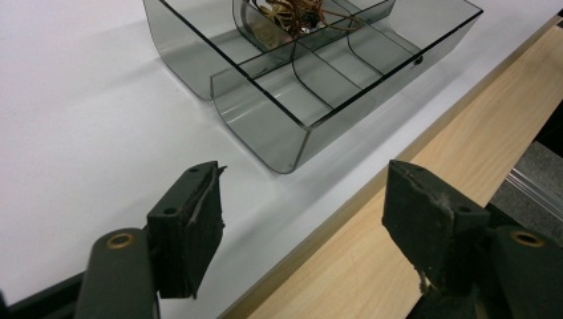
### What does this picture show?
A robot gripper's two black fingers are over the edge of a white tabletop, near a clear grey divided tray holding a tangle of brownish, stringy material.

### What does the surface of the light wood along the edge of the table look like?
It is pale tan with a faint wood grain.

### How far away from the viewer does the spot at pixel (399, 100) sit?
The spot at pixel (399, 100) lies at roughly 19.8 cm from the camera.

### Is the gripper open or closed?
It is open.

